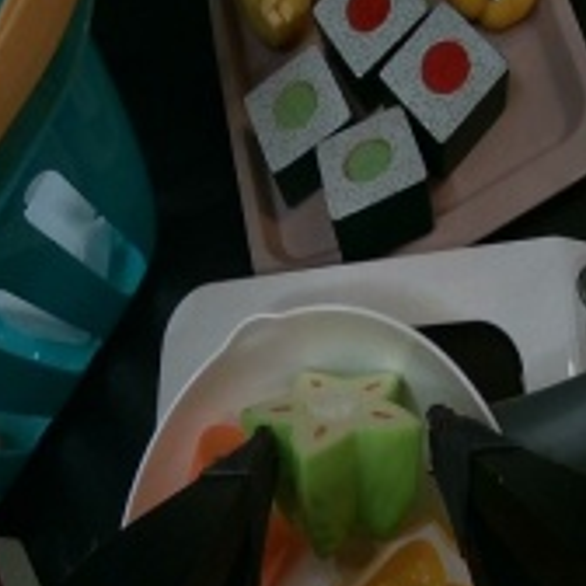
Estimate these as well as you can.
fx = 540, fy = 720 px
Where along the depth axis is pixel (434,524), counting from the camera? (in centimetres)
13.7 centimetres.
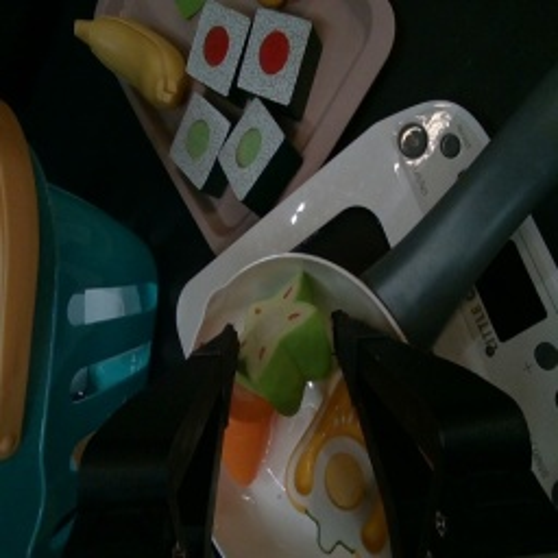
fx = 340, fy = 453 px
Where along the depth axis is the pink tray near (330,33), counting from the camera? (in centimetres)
19.2 centimetres.
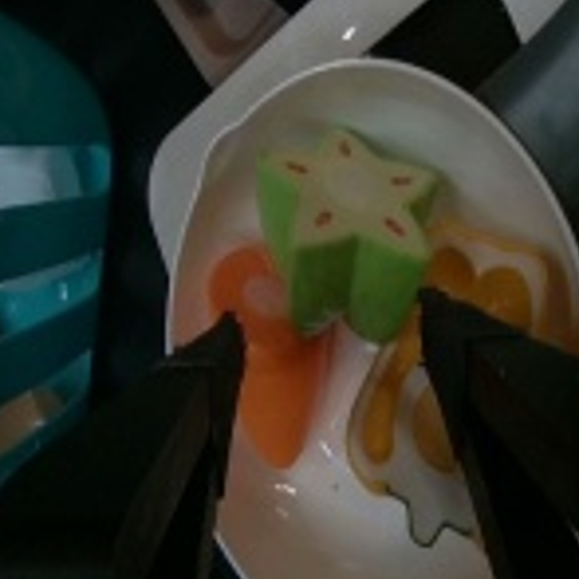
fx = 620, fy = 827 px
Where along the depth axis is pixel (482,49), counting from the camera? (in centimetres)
16.4 centimetres.
